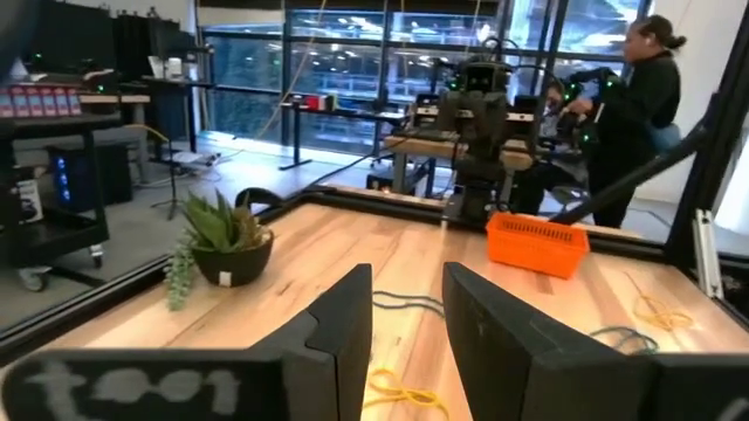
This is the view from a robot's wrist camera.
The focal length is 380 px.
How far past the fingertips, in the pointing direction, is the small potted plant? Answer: approximately 305 mm
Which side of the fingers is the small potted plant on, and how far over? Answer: left by 188 mm
